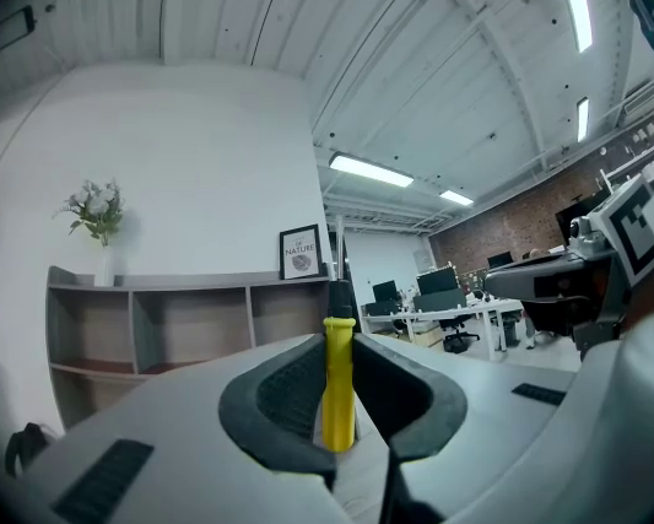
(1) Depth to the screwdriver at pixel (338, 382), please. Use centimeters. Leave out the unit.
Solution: 10
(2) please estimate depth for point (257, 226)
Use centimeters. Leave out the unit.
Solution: 69
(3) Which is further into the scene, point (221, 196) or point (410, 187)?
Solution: point (410, 187)
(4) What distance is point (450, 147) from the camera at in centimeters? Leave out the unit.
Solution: 215
